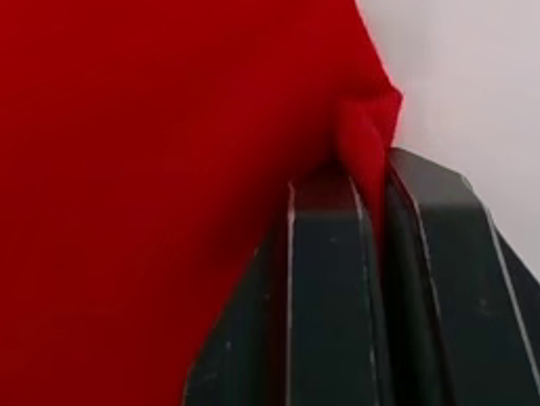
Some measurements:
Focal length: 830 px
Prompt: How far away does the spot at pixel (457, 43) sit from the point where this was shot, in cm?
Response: around 10.5 cm

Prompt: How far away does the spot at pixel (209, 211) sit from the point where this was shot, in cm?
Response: around 9.7 cm

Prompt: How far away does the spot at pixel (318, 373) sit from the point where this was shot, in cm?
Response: around 6.1 cm

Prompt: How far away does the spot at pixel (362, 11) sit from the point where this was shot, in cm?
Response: around 10.7 cm

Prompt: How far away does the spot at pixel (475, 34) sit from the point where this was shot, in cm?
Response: around 10.5 cm

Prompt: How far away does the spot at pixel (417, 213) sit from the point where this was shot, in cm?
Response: around 7.2 cm

